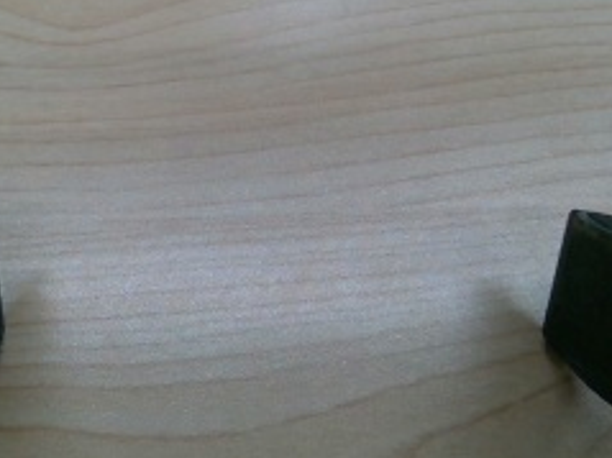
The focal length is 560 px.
range to the surface at (39, 287):
12.5 cm.
the surface at (377, 423) or the surface at (515, 75) nearer camera:
The surface at (377, 423).
the surface at (37, 223) camera distance:
13.1 cm.
the surface at (96, 315) distance from lens:
12.4 cm.
farther one between the surface at (316, 364) and the surface at (352, 49):
The surface at (352, 49).
the surface at (37, 223) → the surface at (377, 423) length:
9.3 cm.
the surface at (316, 364) ↔ the surface at (352, 49) distance:
9.1 cm.
